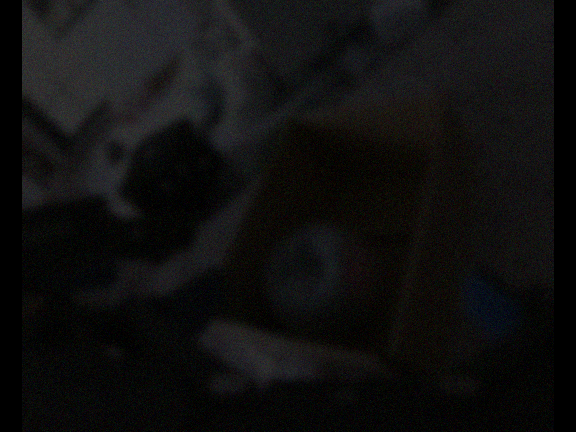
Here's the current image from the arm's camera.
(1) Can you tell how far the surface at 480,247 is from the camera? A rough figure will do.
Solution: 28 cm
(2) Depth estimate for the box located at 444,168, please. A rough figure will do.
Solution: 24 cm
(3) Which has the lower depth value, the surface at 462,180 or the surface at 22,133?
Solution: the surface at 462,180
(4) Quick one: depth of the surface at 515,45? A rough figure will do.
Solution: 35 cm
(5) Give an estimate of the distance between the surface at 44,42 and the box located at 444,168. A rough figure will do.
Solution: 296 cm
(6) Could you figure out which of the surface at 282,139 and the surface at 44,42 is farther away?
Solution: the surface at 44,42
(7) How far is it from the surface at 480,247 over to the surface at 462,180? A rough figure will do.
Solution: 6 cm
